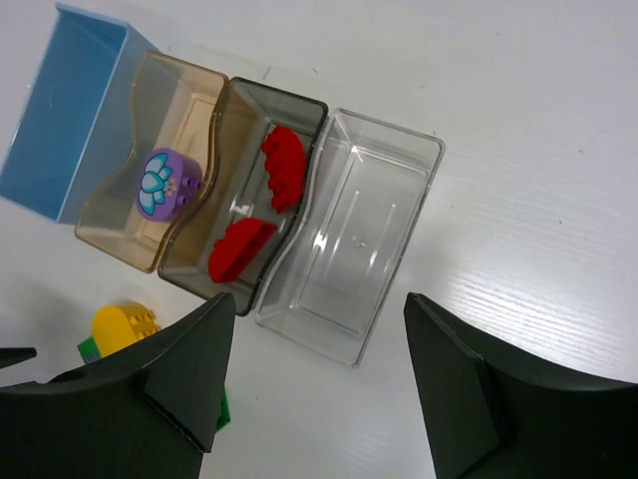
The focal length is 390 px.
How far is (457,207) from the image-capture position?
1.008 ft

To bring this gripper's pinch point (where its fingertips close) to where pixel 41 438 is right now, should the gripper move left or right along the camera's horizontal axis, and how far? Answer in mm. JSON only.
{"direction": "left", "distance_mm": 35}

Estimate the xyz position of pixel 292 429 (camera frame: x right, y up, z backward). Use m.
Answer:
(-0.028, -0.155, -0.326)

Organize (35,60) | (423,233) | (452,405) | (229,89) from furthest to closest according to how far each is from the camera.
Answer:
(35,60) > (423,233) > (229,89) > (452,405)

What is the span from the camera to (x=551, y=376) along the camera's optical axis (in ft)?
0.228

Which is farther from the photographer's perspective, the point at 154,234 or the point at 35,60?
the point at 35,60

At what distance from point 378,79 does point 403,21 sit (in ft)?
0.172

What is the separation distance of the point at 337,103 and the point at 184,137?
146 mm

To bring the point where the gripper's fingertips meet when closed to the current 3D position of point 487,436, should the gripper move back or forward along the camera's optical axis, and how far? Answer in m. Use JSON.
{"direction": "back", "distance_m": 0.072}

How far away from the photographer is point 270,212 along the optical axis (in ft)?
1.116

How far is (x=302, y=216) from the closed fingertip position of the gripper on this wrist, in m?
0.151

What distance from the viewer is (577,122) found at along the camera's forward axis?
291 millimetres

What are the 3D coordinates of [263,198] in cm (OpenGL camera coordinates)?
(-5.5, 4.0, -34.2)

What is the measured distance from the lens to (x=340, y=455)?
0.316m

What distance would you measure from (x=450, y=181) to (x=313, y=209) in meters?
0.113

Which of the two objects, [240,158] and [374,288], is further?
[240,158]

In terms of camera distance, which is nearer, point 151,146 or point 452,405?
point 452,405

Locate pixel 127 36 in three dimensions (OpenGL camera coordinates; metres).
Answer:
(-0.155, 0.161, -0.301)

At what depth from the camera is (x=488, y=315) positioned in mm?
297

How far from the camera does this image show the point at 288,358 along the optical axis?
0.331m

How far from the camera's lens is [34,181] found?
347mm

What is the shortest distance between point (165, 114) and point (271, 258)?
0.635 ft

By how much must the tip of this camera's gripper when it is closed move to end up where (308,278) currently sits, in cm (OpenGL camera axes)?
(-1.2, -0.7, -18.2)

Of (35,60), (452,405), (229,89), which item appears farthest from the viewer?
(35,60)

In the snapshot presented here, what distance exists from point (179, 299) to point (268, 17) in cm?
26.9

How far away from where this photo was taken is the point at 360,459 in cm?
31.2

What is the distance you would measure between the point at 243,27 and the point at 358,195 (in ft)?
0.629
